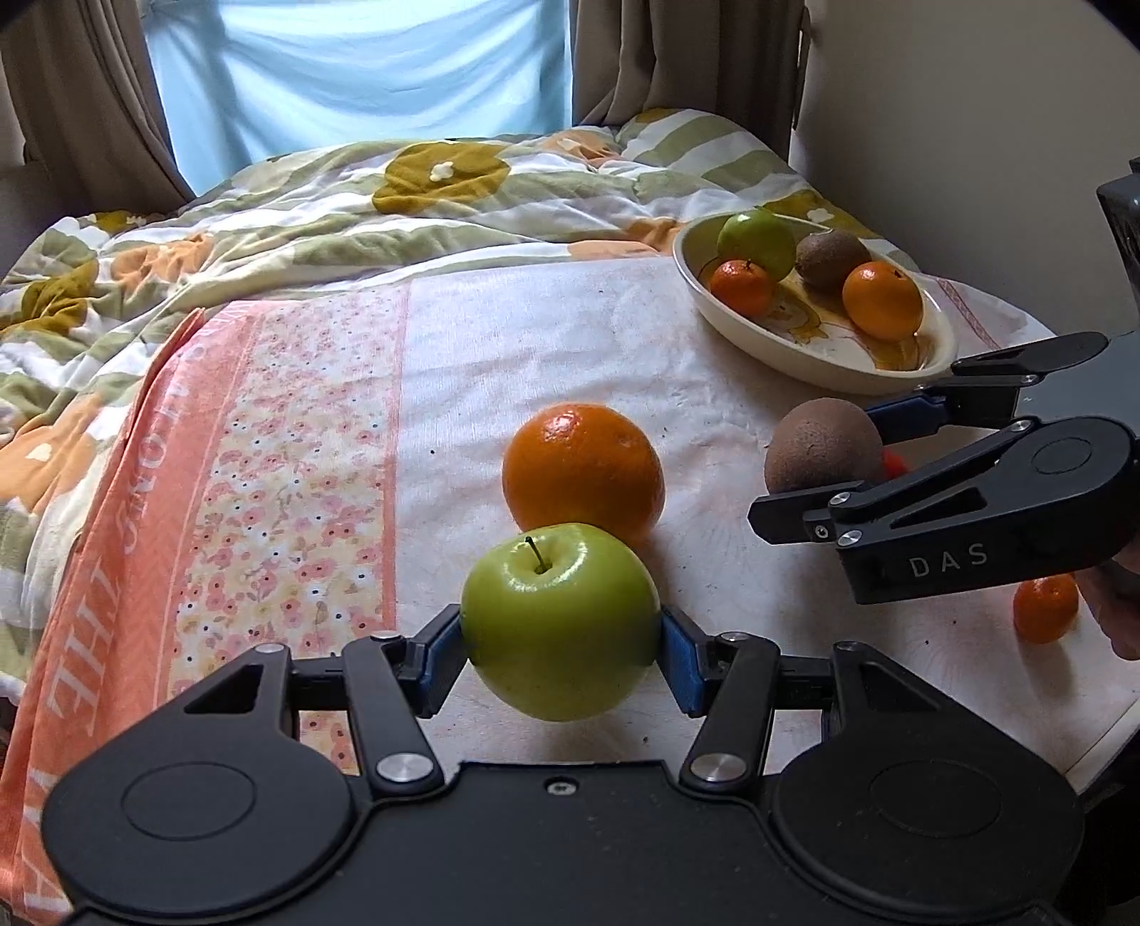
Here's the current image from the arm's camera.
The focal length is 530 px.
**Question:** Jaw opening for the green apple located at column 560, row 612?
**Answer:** roughly 1.9 inches

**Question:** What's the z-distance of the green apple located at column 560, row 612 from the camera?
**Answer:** Roughly 4.7 inches.

